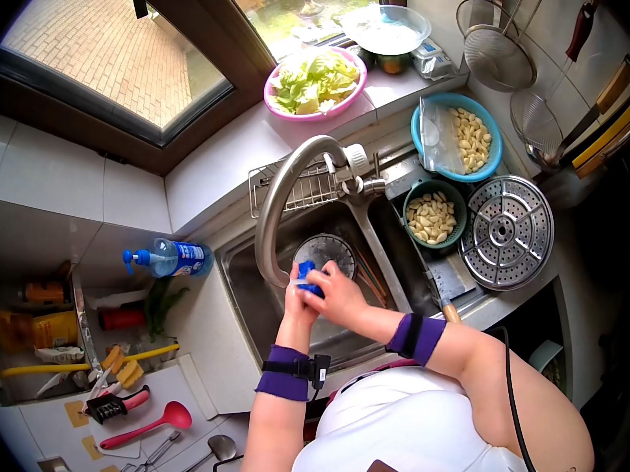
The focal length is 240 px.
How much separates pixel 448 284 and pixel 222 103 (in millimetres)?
707

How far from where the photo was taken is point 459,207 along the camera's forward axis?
54.1 centimetres

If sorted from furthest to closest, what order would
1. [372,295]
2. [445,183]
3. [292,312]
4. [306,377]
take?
[372,295] → [445,183] → [292,312] → [306,377]

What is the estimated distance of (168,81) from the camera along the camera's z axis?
1.264 metres

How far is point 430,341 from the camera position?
0.310 m

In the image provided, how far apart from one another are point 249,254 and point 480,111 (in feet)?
2.548

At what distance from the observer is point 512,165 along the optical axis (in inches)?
16.91

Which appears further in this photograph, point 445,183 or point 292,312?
point 445,183

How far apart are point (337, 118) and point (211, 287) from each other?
56.0 cm

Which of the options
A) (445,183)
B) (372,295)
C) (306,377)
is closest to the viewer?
(306,377)

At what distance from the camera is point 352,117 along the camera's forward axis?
0.481 m

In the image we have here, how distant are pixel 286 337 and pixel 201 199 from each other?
40.2 centimetres

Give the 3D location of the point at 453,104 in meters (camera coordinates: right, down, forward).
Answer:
(0.341, -0.328, 0.463)

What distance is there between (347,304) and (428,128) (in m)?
0.407

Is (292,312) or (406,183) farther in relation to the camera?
(406,183)

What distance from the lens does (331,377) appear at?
515 millimetres

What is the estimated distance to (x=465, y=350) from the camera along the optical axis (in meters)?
0.276

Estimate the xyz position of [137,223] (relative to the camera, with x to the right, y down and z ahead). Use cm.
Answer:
(-48.8, -3.7, 53.7)

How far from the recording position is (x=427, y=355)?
31.0 centimetres

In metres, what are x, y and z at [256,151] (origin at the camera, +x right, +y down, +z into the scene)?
(-0.141, -0.204, 0.550)

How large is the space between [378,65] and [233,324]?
30.14 inches

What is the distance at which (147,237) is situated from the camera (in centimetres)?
72.5

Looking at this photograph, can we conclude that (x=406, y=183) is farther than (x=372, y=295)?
No
